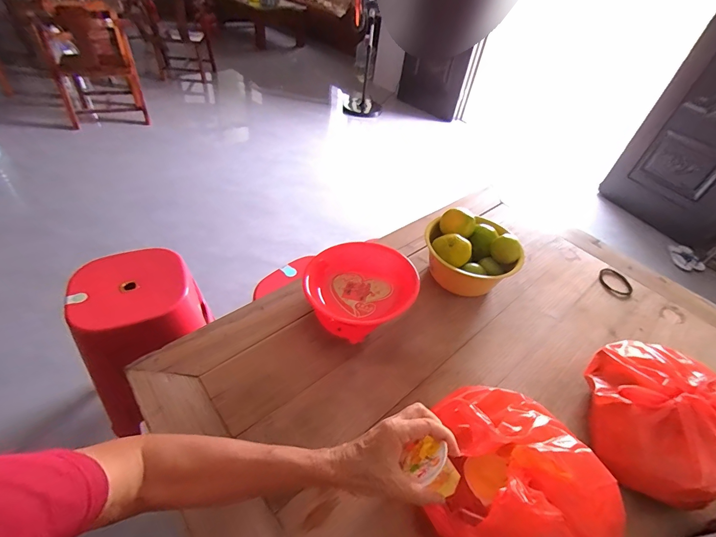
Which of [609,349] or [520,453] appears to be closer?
[520,453]

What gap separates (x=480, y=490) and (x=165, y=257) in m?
0.962

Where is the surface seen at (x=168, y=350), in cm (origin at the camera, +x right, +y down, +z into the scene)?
(-30.4, 13.2, 55.8)

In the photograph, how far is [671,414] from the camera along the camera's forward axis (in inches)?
17.28

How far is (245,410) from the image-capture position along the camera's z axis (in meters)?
0.498

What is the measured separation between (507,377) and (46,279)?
6.583 ft

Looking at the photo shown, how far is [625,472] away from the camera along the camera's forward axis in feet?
1.446

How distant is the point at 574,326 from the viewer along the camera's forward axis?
25.92 inches

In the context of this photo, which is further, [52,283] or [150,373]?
[52,283]

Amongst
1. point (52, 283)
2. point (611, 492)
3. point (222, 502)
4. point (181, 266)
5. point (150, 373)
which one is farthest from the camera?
point (52, 283)

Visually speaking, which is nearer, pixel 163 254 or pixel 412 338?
pixel 412 338

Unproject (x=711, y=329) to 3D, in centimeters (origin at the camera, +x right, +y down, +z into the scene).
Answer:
(69.0, 11.9, 68.1)

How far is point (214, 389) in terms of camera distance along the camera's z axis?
51.5 cm

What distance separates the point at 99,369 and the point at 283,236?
1.335m

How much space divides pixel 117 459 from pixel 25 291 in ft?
6.006

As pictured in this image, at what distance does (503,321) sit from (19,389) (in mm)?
1730

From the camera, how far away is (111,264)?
985 millimetres

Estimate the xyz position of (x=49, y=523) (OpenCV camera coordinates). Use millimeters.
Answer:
(-202, 167, 228)

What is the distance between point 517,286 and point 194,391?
0.624 meters

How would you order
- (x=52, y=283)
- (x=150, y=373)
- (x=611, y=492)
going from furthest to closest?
1. (x=52, y=283)
2. (x=150, y=373)
3. (x=611, y=492)

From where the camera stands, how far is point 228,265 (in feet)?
6.352

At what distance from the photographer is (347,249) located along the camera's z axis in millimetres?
651

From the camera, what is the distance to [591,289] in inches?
28.72
